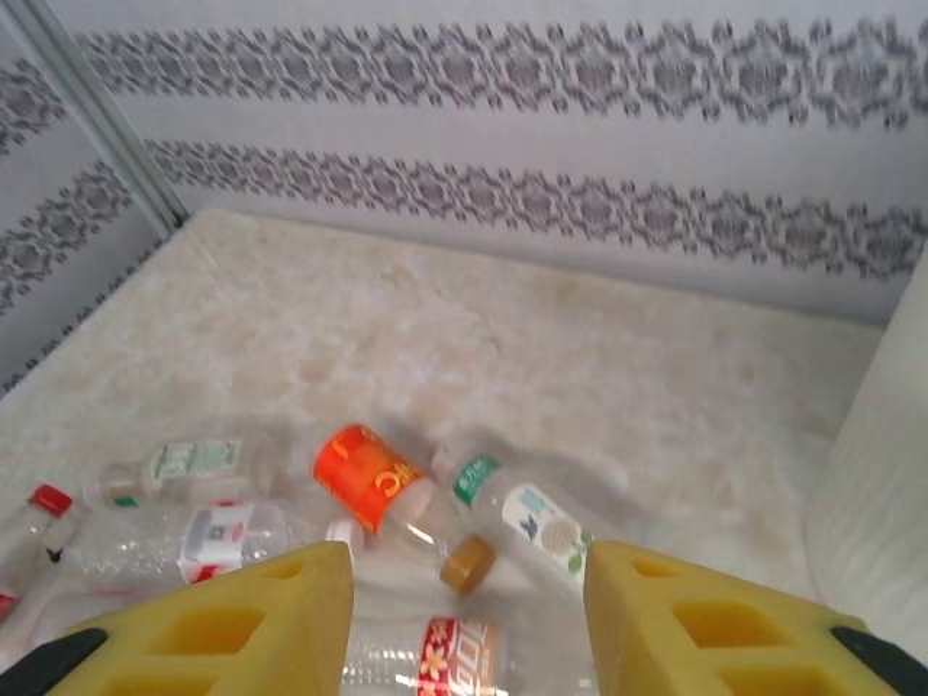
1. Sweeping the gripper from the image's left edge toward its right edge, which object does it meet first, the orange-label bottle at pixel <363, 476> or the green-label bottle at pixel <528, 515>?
the orange-label bottle
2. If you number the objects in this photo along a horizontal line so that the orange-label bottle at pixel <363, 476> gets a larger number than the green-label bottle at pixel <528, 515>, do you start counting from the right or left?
right
